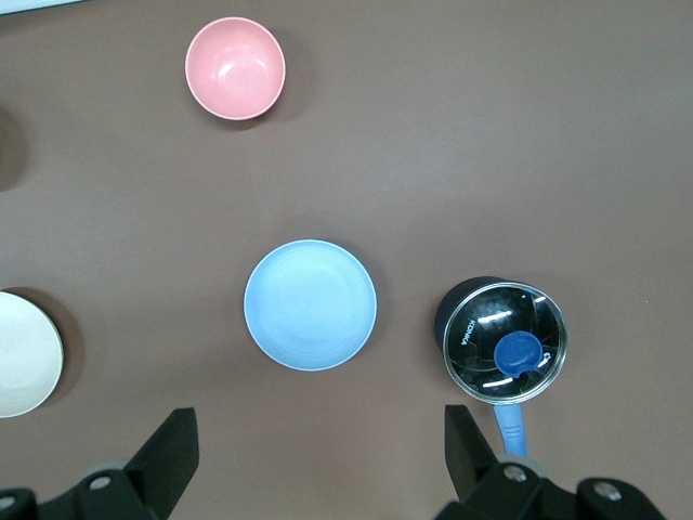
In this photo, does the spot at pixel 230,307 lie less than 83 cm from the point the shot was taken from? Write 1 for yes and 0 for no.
1
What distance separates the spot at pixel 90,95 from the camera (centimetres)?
62.4 cm.
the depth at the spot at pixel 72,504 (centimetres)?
9.7 cm.
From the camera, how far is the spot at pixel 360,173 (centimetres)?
63.5 cm.
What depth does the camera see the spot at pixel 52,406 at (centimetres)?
67.5 cm.
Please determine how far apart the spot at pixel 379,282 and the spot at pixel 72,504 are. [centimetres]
56.9 cm.
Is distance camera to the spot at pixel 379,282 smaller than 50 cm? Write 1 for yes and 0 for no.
0
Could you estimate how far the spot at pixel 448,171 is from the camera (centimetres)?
63.4 cm.
